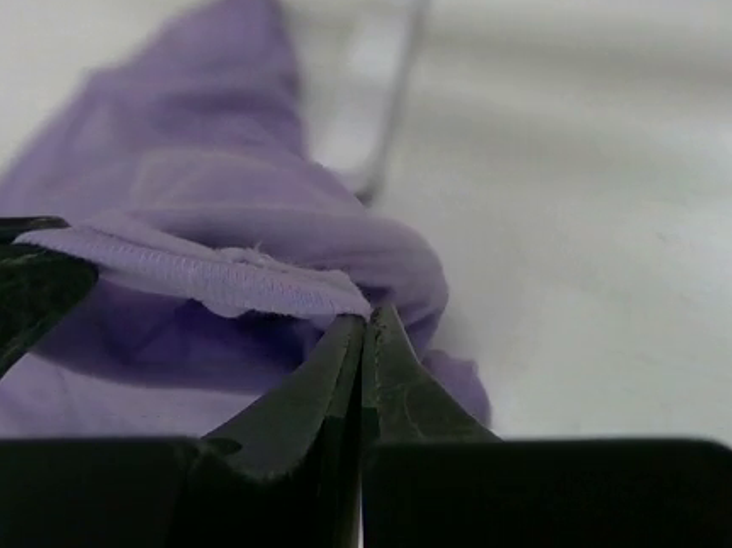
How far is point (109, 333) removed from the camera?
189mm

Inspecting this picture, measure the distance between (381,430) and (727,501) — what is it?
52 millimetres

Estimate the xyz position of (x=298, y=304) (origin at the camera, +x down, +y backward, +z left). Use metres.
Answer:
(0.006, -0.149, 0.015)

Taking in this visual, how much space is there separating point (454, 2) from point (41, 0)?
0.33m

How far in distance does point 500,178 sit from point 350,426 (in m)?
0.25

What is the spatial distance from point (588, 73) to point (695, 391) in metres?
0.15

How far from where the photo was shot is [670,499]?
32 millimetres

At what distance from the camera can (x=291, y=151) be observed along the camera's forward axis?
0.37m

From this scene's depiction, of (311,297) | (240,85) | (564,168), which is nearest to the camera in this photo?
(311,297)

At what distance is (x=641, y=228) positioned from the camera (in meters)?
0.29

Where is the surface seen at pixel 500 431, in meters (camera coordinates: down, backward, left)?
(0.072, -0.309, -0.061)

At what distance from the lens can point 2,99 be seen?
49.7 centimetres

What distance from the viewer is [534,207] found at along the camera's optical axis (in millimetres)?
314

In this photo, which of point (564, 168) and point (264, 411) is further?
point (564, 168)

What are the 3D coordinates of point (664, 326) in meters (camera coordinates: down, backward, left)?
(0.023, -0.284, -0.128)

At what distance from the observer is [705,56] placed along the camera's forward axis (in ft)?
0.94

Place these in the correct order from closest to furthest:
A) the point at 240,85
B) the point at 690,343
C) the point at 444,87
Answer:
1. the point at 690,343
2. the point at 444,87
3. the point at 240,85

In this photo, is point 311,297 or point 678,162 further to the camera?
point 678,162

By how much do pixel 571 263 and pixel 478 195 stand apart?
56 millimetres

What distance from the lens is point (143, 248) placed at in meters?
0.15

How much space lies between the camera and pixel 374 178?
1.133 ft

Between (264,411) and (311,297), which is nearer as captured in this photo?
(264,411)
